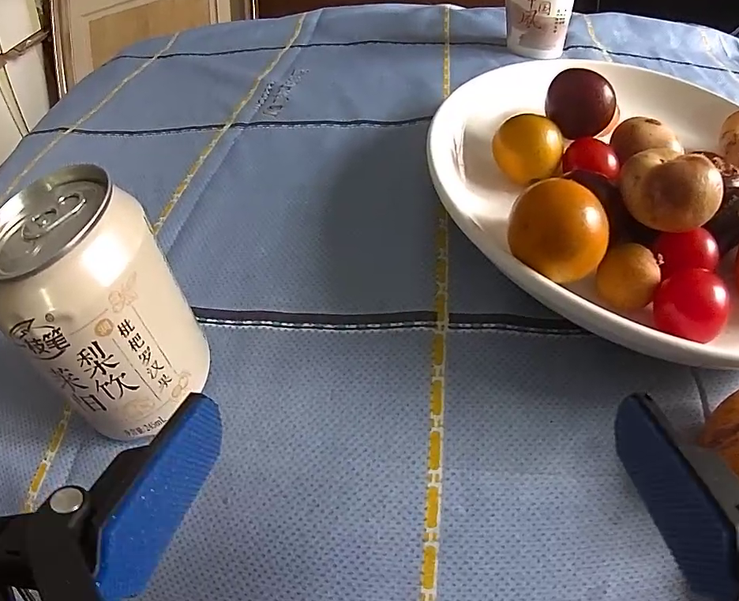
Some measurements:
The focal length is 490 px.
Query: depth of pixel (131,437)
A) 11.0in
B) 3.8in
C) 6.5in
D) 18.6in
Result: C) 6.5in
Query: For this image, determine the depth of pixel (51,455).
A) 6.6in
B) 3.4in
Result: A) 6.6in
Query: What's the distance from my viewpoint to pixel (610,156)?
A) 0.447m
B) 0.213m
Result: B) 0.213m
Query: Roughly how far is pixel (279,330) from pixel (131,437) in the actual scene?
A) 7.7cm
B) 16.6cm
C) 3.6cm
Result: A) 7.7cm
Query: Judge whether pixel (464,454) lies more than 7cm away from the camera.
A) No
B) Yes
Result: B) Yes
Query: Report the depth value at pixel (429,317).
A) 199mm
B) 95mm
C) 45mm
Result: A) 199mm
